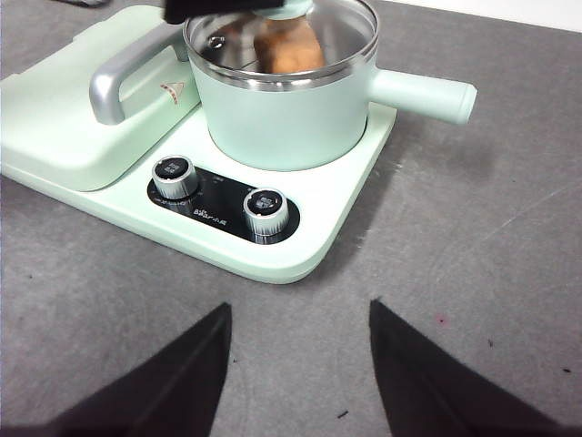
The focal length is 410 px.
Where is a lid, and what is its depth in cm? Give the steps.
Position in the image: (274, 50)
Edges: (193, 58), (376, 33)
Size in the image = sqrt((376 - 193)**2 + (58 - 33)**2) = 185 px
True size ~ 14.7 cm
Depth = focal length * true size / size in the image = 410 * 14.7 / 185 = 32.6 cm
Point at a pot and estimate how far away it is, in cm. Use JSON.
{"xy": [296, 120], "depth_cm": 31.5}
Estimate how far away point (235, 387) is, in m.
0.293
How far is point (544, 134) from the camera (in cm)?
45.7
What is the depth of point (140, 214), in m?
0.327
